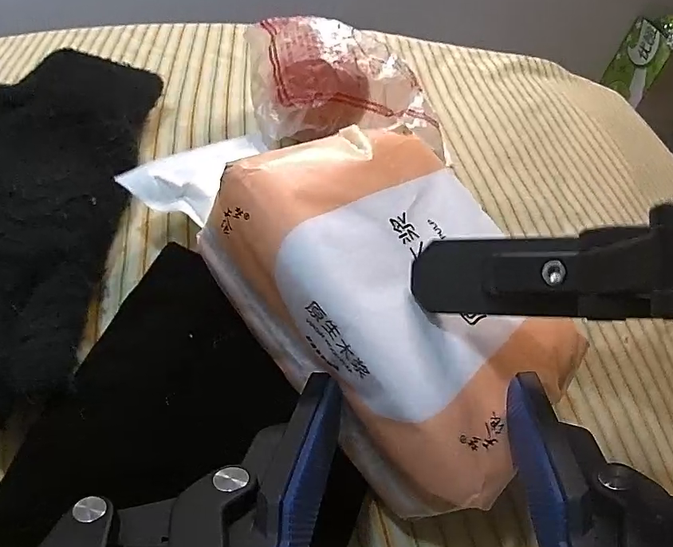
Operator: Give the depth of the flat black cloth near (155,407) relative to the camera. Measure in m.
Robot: The depth is 0.14 m.
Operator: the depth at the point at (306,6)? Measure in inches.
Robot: It's 25 in away.
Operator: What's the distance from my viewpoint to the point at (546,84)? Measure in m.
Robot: 0.36 m.
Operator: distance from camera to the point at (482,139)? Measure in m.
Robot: Maybe 0.29 m.
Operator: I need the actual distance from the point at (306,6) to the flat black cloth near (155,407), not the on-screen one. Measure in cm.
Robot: That's roughly 64 cm.
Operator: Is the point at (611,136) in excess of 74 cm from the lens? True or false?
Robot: false
